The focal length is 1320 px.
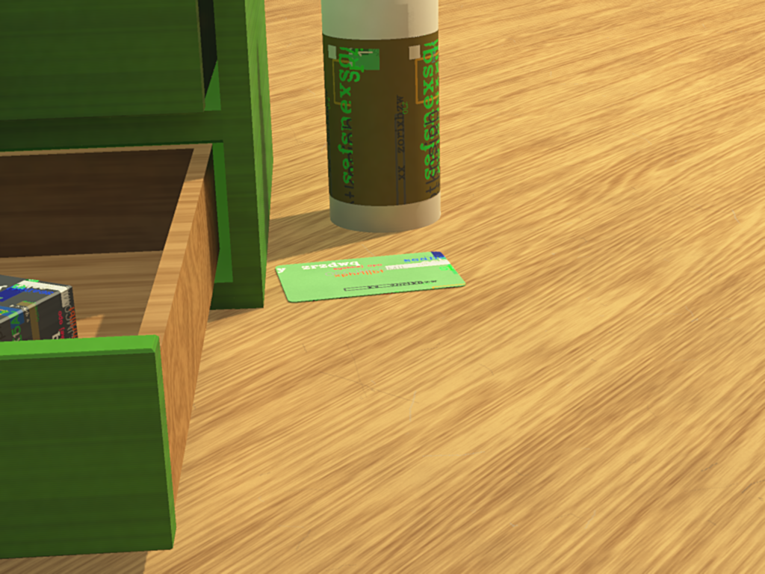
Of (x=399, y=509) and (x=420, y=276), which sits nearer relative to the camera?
(x=399, y=509)

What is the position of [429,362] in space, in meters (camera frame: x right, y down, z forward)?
(0.019, 0.031, 0.548)

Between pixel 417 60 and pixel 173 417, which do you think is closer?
pixel 173 417

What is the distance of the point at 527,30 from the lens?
1.342 meters

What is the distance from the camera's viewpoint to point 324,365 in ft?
1.799

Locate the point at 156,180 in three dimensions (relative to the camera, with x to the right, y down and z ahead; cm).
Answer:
(-10.8, -5.1, 63.3)

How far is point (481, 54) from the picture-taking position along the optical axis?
121.7 cm

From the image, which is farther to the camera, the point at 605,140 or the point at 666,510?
the point at 605,140

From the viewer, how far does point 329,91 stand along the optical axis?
2.319 ft

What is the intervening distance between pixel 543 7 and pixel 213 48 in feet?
2.878

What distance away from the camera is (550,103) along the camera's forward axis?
101.3cm

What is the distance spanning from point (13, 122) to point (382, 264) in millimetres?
193

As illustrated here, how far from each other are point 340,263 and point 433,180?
0.087 meters

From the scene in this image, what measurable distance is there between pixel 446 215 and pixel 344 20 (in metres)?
0.127

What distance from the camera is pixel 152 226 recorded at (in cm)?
64.0

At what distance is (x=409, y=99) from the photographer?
695 millimetres

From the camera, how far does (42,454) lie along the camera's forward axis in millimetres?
373
